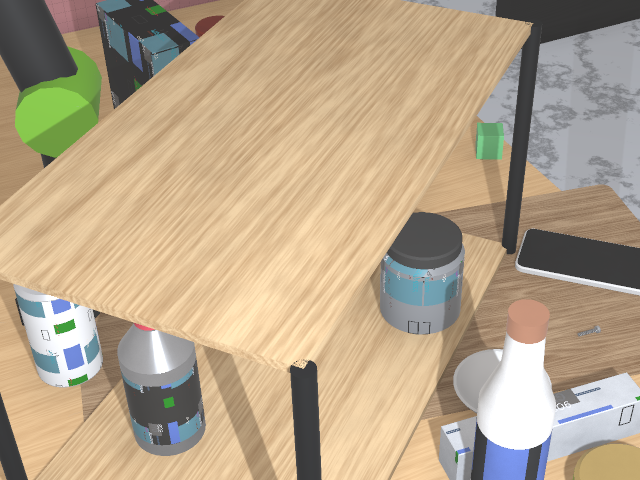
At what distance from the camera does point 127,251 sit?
731 millimetres

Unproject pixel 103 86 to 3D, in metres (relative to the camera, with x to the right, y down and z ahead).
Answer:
(-0.317, -0.225, 1.496)

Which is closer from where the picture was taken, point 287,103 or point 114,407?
point 287,103

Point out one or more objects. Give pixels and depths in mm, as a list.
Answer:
- jar (423, 275): 997 mm
- bottle (516, 402): 773 mm

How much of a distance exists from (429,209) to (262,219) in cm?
51.1

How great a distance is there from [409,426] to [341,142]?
0.289 meters

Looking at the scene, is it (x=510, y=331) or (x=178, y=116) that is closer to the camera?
(x=510, y=331)

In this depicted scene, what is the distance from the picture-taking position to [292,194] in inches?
30.73

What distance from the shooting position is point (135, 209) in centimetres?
77.1

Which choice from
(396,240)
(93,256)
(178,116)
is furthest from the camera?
(396,240)

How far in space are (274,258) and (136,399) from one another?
0.830 ft

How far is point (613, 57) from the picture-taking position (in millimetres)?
3304

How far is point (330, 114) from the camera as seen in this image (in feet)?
2.859

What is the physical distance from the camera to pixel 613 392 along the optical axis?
3.049ft

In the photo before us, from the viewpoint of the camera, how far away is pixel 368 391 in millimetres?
992

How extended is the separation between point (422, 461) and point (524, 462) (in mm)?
148

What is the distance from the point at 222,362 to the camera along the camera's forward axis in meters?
1.029

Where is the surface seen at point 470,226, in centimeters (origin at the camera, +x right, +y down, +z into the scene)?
(17.8, -1.6, 120.7)
